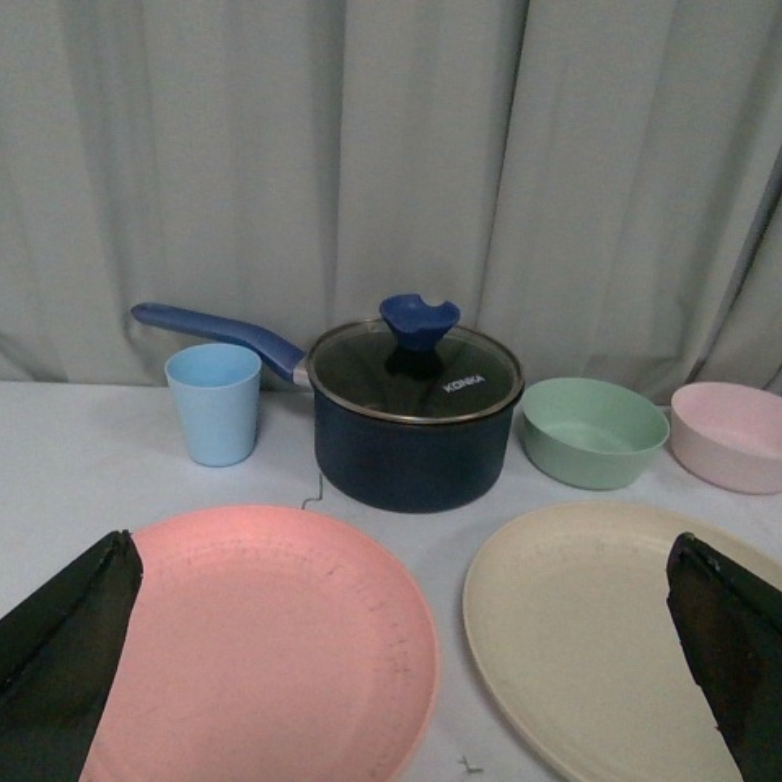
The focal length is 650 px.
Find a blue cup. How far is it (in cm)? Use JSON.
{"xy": [227, 365], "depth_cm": 55.5}
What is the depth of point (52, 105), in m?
0.48
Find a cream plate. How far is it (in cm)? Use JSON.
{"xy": [567, 618], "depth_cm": 40.6}
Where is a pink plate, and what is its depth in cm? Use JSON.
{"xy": [282, 655], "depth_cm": 38.5}
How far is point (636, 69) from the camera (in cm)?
46.0
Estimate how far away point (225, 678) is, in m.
0.37
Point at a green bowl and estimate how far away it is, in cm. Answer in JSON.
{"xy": [593, 432], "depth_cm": 59.1}
